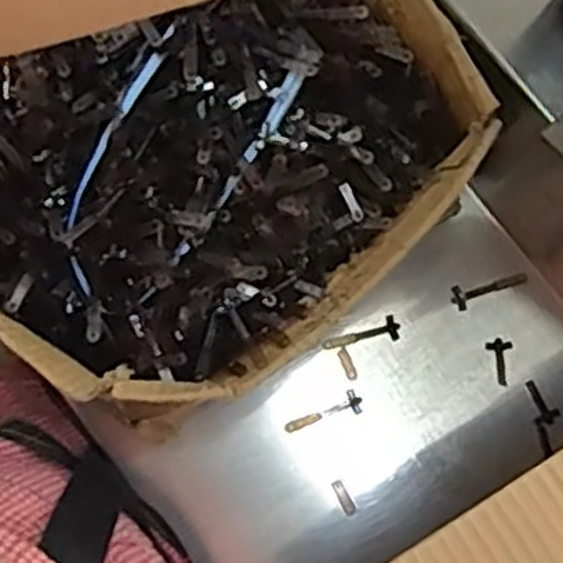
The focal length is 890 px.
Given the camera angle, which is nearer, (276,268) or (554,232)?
(276,268)

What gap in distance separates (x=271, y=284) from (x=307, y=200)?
0.170ft

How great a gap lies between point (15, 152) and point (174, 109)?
0.090 meters

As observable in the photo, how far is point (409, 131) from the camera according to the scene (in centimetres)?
51.5

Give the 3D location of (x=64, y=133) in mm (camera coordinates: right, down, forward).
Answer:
(-119, -81, 489)

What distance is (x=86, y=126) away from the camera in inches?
19.20

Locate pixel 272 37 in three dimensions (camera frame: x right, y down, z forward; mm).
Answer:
(-5, -135, 500)

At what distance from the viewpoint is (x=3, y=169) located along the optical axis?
1.598ft

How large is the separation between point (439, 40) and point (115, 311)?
0.231 m

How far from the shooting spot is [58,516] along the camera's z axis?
1.441 ft

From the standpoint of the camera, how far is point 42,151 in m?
0.489

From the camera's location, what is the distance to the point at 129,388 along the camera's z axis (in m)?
0.453

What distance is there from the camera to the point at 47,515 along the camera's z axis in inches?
17.21

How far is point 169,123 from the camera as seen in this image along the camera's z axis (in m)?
0.492

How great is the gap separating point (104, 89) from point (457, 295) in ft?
0.859

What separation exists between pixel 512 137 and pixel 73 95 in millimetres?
291

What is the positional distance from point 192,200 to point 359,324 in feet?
0.519

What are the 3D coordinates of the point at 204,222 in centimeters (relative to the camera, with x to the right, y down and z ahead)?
(-4.1, -3.2, 48.3)

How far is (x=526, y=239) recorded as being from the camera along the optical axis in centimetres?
61.3

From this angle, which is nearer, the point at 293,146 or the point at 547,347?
the point at 293,146
